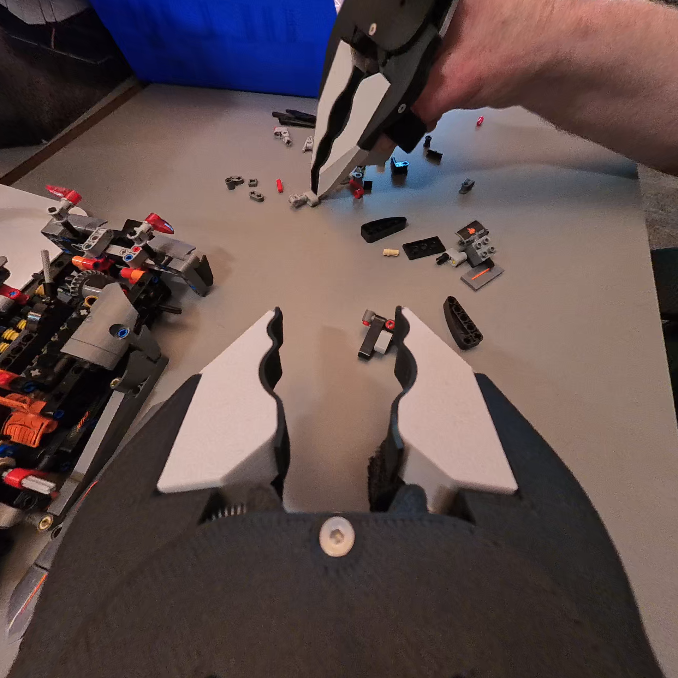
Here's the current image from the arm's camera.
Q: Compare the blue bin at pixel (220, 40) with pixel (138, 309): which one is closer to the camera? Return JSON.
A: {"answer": "pixel (138, 309)"}
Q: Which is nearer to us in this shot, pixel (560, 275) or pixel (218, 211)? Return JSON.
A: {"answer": "pixel (560, 275)"}
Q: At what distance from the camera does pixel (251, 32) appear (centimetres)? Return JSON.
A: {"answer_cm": 30.8}
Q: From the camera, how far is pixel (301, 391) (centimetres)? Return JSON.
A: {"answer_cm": 18.4}
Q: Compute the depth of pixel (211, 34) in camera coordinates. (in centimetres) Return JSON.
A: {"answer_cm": 31.7}
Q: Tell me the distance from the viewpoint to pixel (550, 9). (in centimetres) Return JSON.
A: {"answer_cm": 18.1}
